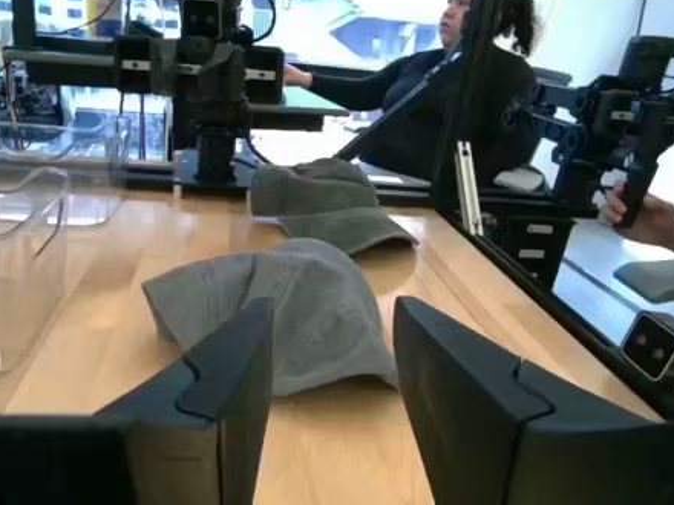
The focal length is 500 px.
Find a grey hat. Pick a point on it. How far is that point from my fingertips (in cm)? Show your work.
Where the fingertips would meet: pixel (338, 321), depth ≈ 11.0 cm
Grey hat: pixel (316, 193), depth ≈ 65.8 cm
Ahead = object depth - fingertip depth = 65.8 - 11.0 = 54.8 cm
Right of the fingertips ≈ 2.2 cm
Down from the fingertips ≈ -7.3 cm
Straight-line distance = √(ahead² + right² + down²) = √(54.8² + 2.2² + (-7.3)²) = 55.3 cm
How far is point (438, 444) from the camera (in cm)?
8.2
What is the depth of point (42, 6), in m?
1.10
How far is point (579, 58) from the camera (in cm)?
334.4
